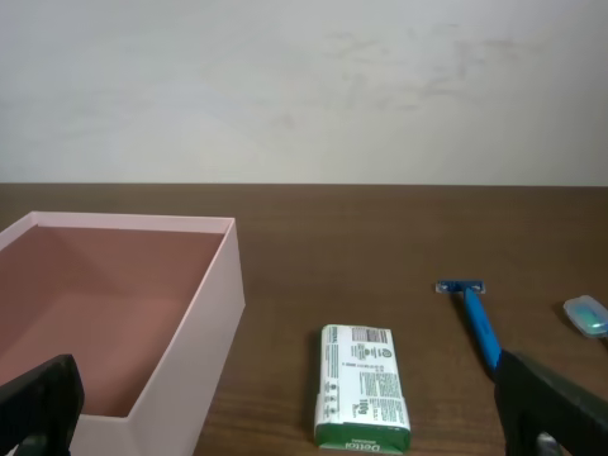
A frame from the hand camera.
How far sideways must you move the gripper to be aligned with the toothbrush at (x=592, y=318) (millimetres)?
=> right: 252 millimetres
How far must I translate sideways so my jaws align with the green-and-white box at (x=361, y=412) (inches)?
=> right: 2.0 inches
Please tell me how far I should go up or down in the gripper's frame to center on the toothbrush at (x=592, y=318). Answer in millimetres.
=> down: 133 millimetres
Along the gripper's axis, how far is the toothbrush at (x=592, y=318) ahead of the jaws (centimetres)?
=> 19.8 centimetres
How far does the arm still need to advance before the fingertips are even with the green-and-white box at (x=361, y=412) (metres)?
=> 0.107 metres
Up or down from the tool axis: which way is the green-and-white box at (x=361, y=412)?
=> down
